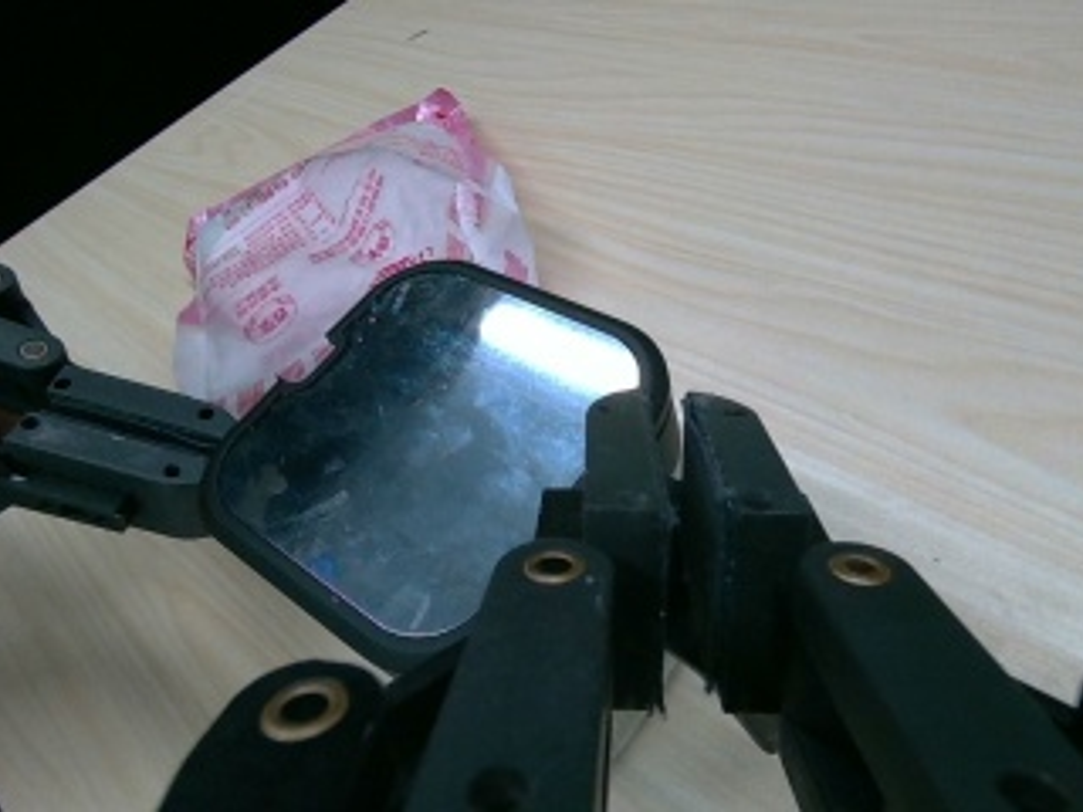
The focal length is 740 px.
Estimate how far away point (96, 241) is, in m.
0.399
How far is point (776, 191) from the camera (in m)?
0.290
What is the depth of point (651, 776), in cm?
17.3
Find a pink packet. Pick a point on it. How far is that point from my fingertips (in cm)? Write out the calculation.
Where the fingertips would meet: at (659, 448), depth ~ 11.2 cm
Pink packet: at (394, 201), depth ~ 25.0 cm
Ahead = object depth - fingertip depth = 25.0 - 11.2 = 13.8 cm
Right of the fingertips ~ -7.9 cm
Down from the fingertips ~ -7.6 cm
Distance = sqrt(ahead**2 + right**2 + down**2) = sqrt(13.8**2 + (-7.9)**2 + (-7.6)**2) = 17.6 cm
